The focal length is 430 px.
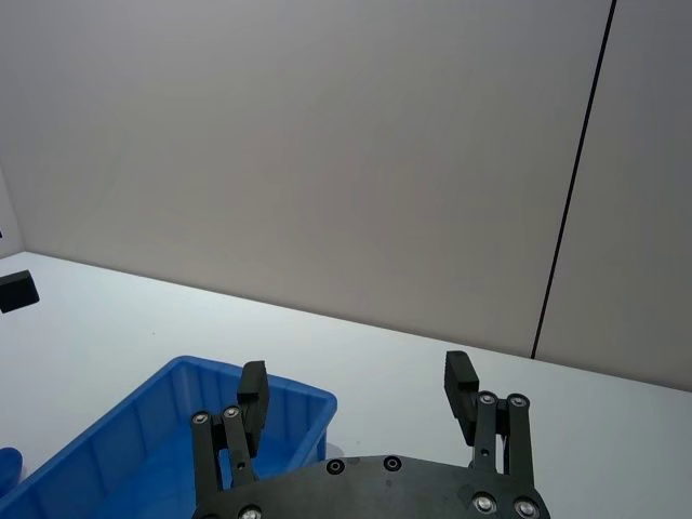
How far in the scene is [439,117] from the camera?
504 millimetres

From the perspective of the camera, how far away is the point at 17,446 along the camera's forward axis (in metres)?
0.407

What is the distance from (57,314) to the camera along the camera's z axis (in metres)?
0.629

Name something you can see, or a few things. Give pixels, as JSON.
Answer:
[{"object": "deep blue doll", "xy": [9, 468]}]

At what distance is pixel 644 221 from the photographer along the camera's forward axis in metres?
0.462

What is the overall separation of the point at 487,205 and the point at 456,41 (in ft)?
0.624

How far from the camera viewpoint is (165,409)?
0.409 meters

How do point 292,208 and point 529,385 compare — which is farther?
point 292,208

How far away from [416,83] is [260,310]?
1.294 ft

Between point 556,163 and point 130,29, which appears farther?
point 130,29

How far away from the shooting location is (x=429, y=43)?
48.1 cm

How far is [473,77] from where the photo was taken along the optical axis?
477mm

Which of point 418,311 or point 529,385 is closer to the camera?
point 529,385

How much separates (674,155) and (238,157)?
1.732 ft

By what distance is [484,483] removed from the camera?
9.8 cm

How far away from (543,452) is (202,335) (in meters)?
0.439

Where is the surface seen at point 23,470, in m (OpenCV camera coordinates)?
(-0.290, 0.191, 0.382)

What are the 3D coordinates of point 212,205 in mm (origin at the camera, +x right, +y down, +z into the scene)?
(-206, -84, 664)
